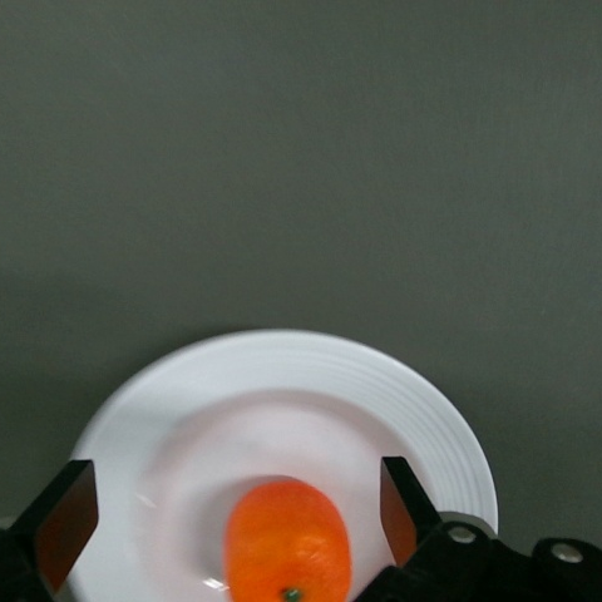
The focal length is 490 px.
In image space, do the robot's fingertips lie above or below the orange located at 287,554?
Above.
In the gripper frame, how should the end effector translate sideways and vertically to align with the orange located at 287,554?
Right by 1.8 centimeters, down by 5.0 centimeters.
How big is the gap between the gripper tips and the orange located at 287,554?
About 6.9 centimeters.
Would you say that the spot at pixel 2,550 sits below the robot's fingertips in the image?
Yes.
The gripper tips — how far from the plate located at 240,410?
About 9.1 centimeters.
